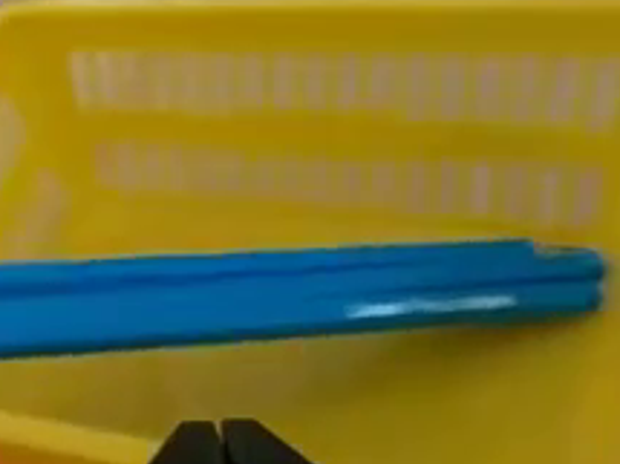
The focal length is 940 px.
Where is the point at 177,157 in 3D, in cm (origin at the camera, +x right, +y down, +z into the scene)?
(-3.3, -1.8, 22.4)

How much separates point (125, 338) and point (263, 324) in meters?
0.03

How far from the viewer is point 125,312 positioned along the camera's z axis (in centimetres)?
16.2

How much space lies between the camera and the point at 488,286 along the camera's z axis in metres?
0.19

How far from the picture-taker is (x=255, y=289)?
0.574 ft

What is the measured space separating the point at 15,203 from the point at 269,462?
0.14 meters

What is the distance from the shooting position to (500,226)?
21.5cm

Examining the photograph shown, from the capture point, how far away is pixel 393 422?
7.53 inches

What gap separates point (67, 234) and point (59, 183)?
0.01m

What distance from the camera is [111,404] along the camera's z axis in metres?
0.20

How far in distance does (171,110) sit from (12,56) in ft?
0.13

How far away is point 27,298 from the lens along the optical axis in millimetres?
160

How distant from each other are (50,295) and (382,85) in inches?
3.27

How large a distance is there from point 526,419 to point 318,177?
0.07 metres

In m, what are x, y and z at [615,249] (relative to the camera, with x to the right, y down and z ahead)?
(0.060, 0.004, 0.204)

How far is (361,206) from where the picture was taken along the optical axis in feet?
0.72

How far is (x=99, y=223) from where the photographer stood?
236 millimetres

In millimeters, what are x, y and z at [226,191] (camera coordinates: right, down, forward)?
(-21, -10, 227)
